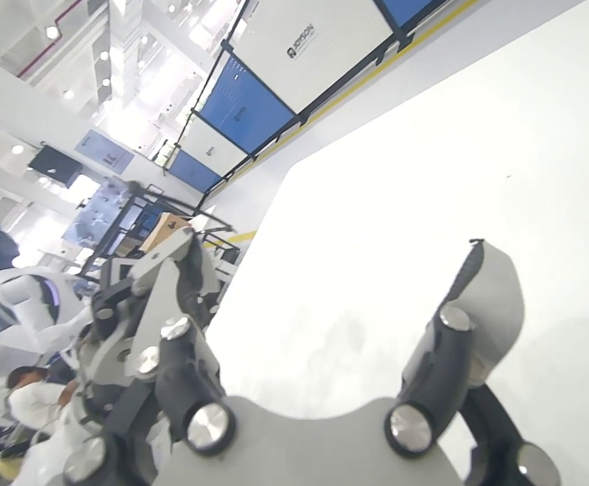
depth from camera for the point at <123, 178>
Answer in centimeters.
The camera sees the point at <123, 178> at a depth of 493.3 cm.
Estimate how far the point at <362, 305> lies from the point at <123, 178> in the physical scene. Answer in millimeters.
Measured point to point, the point at <123, 178> and the point at <362, 305> are 5673 mm apart.
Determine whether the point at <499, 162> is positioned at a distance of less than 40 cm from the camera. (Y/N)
Y.
